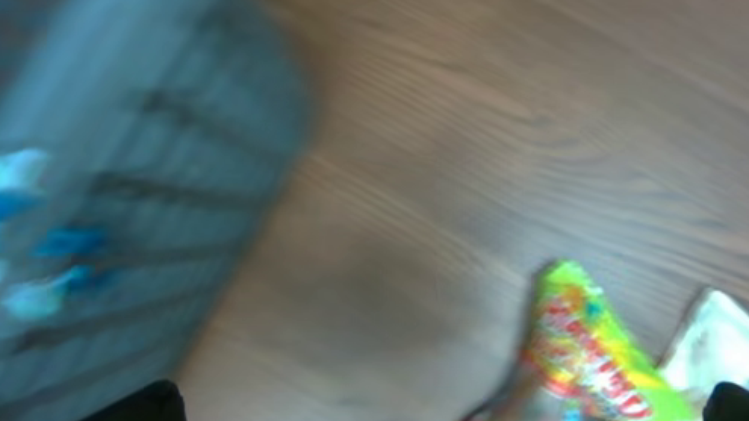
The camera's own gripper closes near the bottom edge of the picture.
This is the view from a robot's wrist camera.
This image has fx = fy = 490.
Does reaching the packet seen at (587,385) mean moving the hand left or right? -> Right.
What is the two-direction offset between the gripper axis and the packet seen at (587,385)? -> Right: 110 millimeters and down: 180 millimeters.
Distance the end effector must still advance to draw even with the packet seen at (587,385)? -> 201 millimeters.
